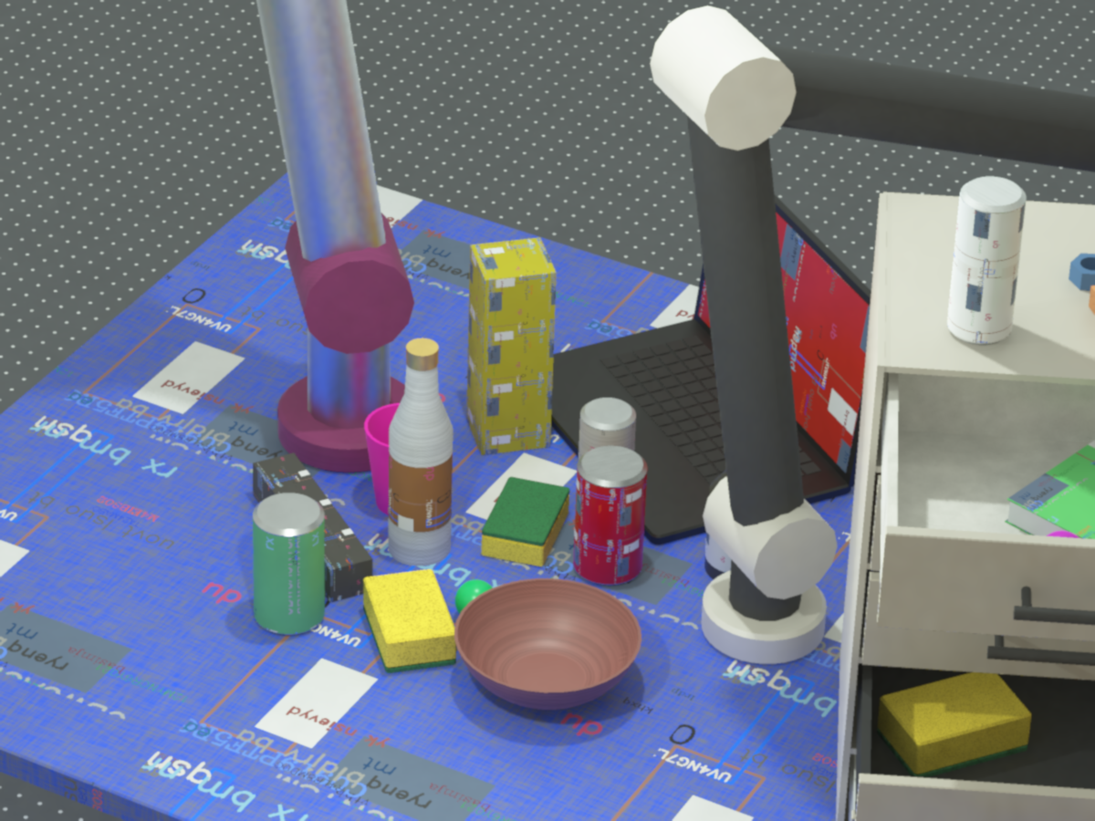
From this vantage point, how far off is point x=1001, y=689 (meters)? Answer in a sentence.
From the look of it, point x=1001, y=689 is 3.65 meters from the camera.
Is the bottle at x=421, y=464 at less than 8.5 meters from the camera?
Yes.
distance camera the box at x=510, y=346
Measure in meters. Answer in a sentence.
The camera sees the box at x=510, y=346 at a depth of 4.11 meters.
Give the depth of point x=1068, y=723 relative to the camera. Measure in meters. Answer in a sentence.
Along the camera's viewing axis, point x=1068, y=723 is 3.68 meters out.
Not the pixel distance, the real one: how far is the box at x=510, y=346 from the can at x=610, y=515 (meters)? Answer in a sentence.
The box at x=510, y=346 and the can at x=610, y=515 are 0.24 meters apart.
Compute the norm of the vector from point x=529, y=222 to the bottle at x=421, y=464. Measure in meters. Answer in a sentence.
The direct distance between point x=529, y=222 and the bottle at x=421, y=464 works out to 1.99 meters.
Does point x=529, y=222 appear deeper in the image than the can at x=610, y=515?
Yes.
